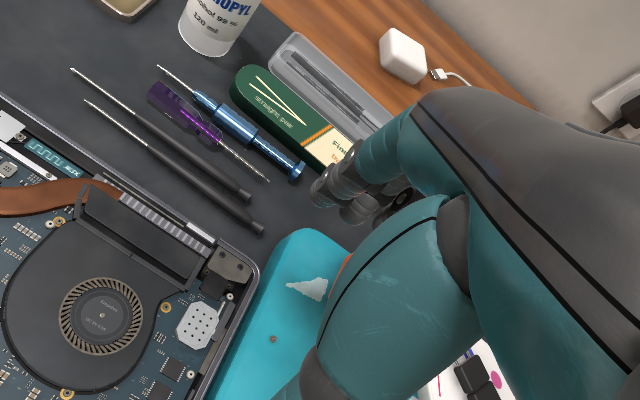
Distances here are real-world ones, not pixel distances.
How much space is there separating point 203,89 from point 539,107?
0.539m

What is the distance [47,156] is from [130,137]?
0.056 m

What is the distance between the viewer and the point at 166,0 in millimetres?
370

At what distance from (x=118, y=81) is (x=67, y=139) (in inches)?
2.65

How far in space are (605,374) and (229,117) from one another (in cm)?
30.5

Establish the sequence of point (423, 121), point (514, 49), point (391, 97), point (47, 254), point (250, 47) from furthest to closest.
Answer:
point (514, 49) → point (391, 97) → point (250, 47) → point (47, 254) → point (423, 121)

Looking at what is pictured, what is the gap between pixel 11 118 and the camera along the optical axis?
24.8cm

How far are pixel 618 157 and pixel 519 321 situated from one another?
2.8 centimetres

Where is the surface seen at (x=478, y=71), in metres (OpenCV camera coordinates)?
(0.212, -0.172, 0.644)

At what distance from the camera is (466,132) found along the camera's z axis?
0.330 feet

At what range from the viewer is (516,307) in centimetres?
6.7

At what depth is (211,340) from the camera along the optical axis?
257 millimetres

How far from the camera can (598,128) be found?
2.286 ft

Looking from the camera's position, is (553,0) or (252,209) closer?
(252,209)

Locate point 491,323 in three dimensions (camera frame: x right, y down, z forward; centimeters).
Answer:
(2.7, 1.9, 7.5)

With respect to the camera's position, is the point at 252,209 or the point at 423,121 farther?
the point at 252,209

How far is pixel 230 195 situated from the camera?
12.64 inches

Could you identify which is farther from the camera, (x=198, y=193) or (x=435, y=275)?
(x=198, y=193)

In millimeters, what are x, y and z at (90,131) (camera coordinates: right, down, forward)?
(-136, -40, 285)

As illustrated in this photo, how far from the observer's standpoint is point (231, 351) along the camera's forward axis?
26.1 cm

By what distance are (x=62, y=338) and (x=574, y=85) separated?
0.683 metres

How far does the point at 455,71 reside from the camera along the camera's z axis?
604mm

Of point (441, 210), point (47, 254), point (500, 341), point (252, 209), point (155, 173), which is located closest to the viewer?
point (500, 341)
